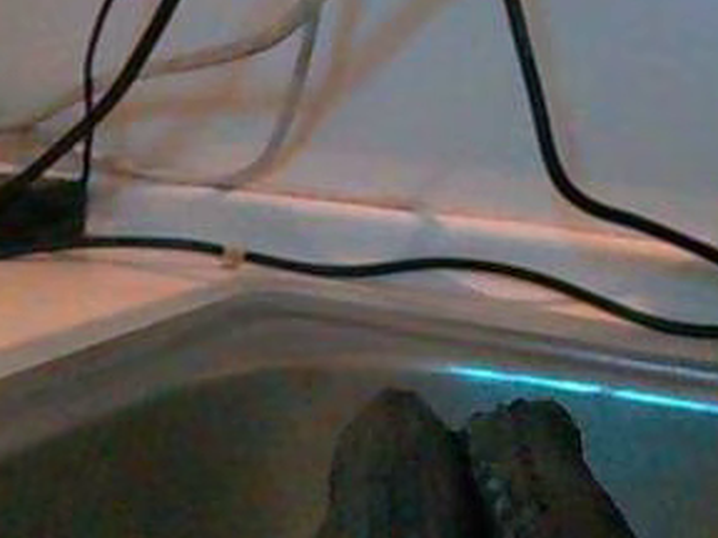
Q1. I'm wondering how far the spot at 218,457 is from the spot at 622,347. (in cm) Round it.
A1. 18 centimetres

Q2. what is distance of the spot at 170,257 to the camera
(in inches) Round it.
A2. 21 inches

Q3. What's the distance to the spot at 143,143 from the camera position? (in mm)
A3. 560 millimetres

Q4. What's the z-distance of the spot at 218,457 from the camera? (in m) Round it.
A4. 0.37 metres

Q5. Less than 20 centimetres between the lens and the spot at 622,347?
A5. No

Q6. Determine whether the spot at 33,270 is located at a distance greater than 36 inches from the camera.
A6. No

